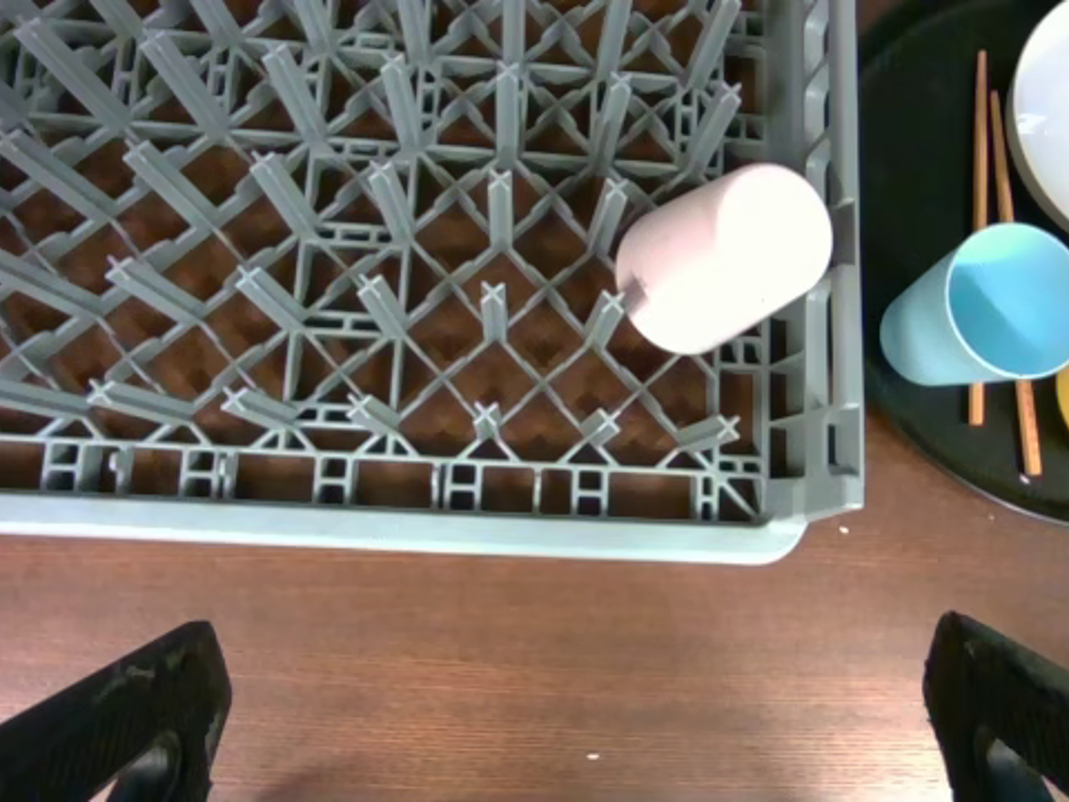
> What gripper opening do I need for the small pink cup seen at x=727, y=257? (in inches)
2.4 inches
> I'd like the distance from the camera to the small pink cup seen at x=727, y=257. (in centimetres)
29.2 centimetres
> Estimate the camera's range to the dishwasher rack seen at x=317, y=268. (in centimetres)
39.0 centimetres
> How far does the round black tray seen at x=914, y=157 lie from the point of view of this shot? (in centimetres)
44.3 centimetres
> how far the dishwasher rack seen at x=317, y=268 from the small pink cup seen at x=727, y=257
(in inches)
8.8 inches
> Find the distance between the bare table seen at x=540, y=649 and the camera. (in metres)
0.385 metres
